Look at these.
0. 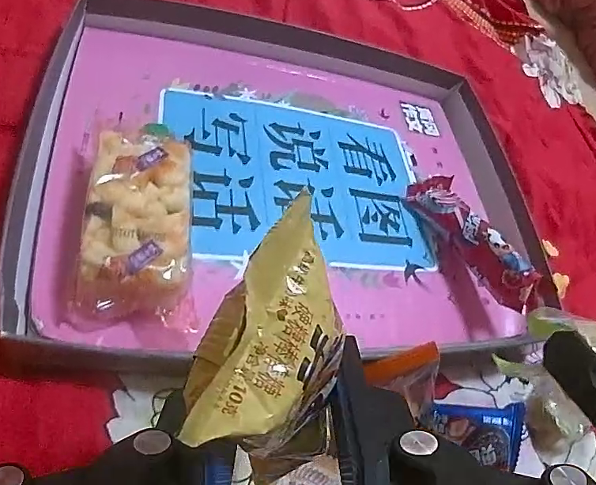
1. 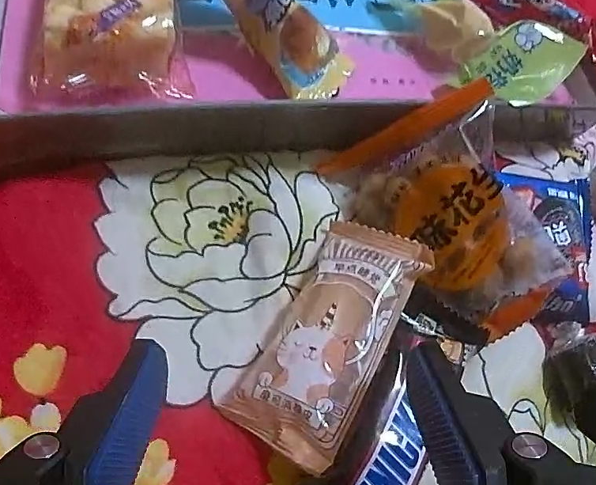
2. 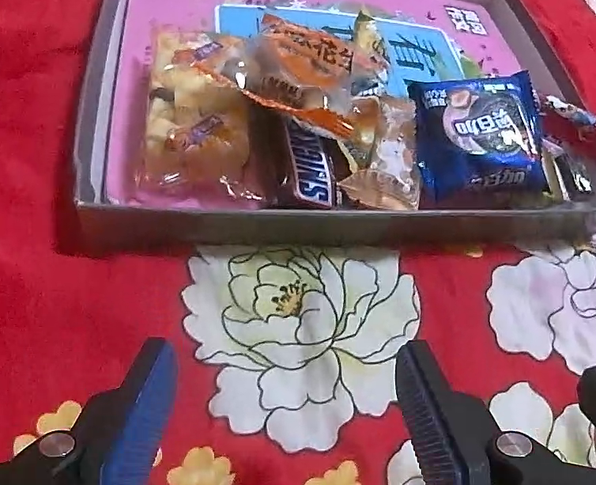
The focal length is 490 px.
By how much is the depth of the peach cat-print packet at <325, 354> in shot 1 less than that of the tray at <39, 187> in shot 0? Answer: 77 millimeters.
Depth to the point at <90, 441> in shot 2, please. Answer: 79 millimeters.
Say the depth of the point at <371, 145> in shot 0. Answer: 326 millimeters.
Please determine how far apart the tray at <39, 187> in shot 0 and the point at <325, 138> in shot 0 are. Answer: 178 millimeters.
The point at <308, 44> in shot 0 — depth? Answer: 328 millimeters.
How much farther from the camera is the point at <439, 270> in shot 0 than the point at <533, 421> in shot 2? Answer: 83 millimeters.
